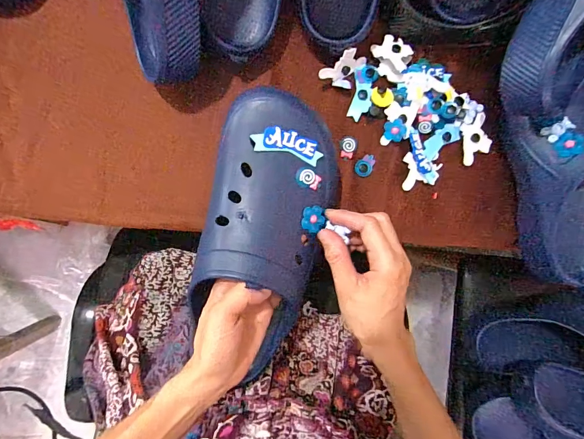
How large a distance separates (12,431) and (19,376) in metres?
0.156

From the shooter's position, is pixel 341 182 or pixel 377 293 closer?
pixel 377 293

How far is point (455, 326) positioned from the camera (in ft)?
2.098

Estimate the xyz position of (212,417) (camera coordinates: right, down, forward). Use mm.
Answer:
(-73, 183, 329)

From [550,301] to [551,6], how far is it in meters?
0.423

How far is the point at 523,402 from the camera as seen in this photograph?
1.713 feet

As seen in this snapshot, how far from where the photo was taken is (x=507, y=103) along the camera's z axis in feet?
1.118

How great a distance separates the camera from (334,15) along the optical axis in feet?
1.192

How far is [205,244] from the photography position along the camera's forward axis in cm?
31.6

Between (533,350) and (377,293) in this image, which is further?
(533,350)

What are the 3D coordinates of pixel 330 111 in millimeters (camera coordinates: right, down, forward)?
(44, -122, 399)

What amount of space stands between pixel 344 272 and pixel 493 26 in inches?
11.53

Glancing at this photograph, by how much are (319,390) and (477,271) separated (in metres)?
0.369

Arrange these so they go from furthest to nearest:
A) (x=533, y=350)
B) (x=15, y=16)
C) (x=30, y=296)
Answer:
(x=30, y=296) > (x=533, y=350) > (x=15, y=16)

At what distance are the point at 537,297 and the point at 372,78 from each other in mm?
434

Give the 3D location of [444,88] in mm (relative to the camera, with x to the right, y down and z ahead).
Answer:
(168, -144, 392)

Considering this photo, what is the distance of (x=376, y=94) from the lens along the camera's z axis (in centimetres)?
39.5

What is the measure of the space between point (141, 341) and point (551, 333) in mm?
588

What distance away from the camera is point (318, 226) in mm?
329

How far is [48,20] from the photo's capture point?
374mm

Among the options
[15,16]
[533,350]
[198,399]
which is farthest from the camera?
[533,350]

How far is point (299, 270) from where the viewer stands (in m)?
0.328

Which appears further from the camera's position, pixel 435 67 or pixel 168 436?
pixel 435 67
